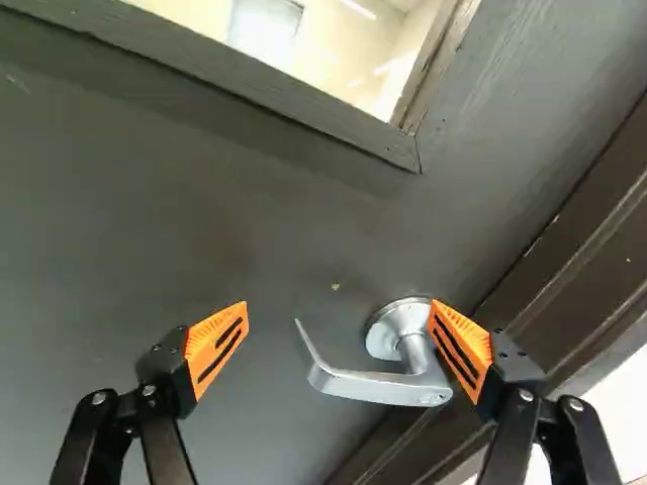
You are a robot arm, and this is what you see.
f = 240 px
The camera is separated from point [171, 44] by 4.6 in.
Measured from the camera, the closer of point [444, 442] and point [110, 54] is point [110, 54].
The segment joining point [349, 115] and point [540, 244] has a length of 7.7 in.
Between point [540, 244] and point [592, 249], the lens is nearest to point [592, 249].
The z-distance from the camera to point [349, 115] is 5.6 in.
